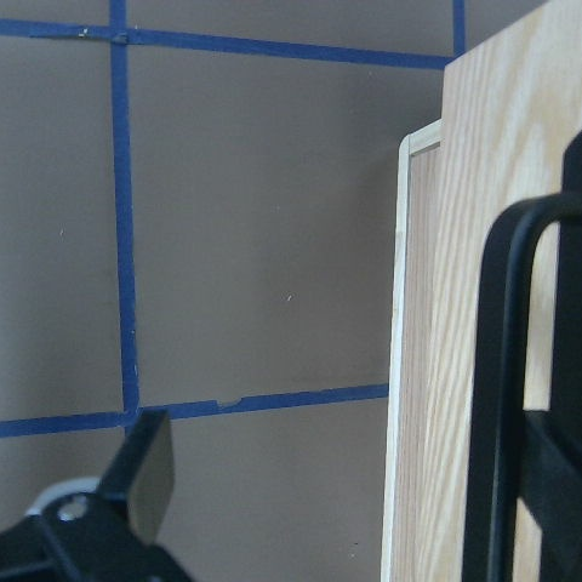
[request] Find the distance between the bar @ x=496, y=426 and the camera. Give it in cm. Round it. Answer in JSON.
[reply] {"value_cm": 14}
[request] Vertically, in the tool's frame, how far is it from the tool tip's line to the bar @ x=496, y=426, in cm? Round it. Answer in JSON. Positive means down.
[reply] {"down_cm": -1}
[request] How far is the bar @ x=496, y=426 laterally from where the fingertips are, in cm? Round it. Answer in JSON. Count right as positive.
[reply] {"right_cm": 4}
